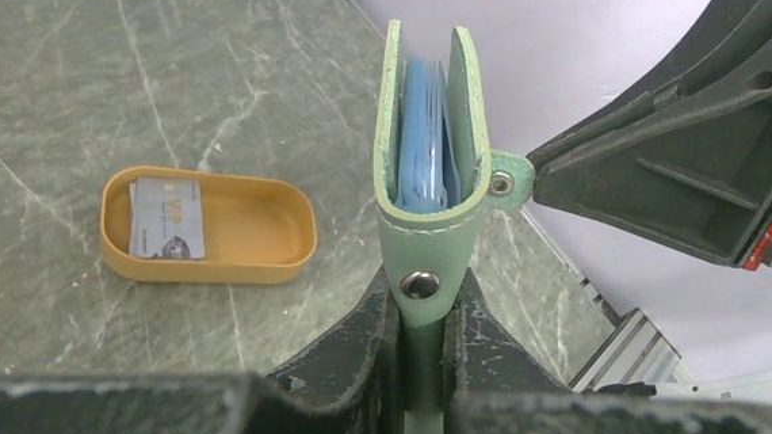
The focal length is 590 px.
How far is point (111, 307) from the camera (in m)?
0.496
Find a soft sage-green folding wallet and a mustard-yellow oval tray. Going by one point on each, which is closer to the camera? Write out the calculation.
Soft sage-green folding wallet: at (425, 239), depth ≈ 9.7 cm
Mustard-yellow oval tray: at (259, 219), depth ≈ 61.3 cm
Depths: 9.7 < 61.3
Closer: soft sage-green folding wallet
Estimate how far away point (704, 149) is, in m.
0.192
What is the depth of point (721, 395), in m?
0.530
